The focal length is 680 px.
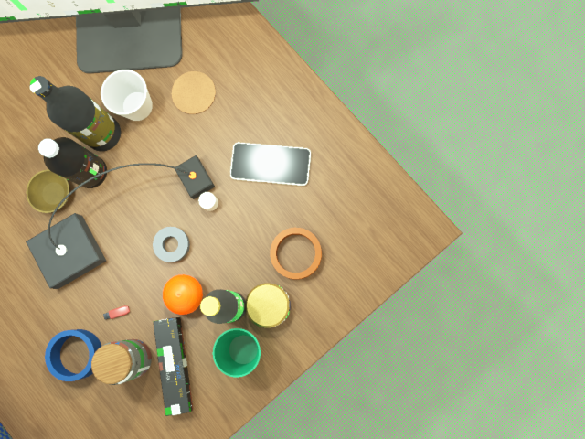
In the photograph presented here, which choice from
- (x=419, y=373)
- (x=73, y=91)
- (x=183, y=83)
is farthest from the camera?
(x=419, y=373)

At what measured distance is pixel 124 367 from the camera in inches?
46.45

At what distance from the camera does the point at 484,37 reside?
2223 millimetres

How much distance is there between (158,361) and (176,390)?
0.06 meters

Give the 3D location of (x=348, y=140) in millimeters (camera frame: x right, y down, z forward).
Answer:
(112, -158, 1348)

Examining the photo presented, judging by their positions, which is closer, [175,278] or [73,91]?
[73,91]

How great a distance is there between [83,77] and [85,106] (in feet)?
0.79

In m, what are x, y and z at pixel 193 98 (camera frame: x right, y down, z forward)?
(-0.202, -0.247, 1.375)

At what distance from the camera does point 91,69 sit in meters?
1.39

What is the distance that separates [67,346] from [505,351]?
1.35m

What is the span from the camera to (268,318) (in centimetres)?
127.6

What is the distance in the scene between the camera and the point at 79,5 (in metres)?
1.27

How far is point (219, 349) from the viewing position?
1245 millimetres

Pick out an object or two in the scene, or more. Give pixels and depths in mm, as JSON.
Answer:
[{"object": "cylinder", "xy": [208, 201], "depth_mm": 1312}, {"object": "can", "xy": [267, 305], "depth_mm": 1280}]

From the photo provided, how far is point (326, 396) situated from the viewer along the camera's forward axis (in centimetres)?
210.3

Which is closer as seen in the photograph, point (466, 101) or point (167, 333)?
point (167, 333)

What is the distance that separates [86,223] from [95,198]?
2.09 inches

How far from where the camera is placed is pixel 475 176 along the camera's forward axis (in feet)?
7.10
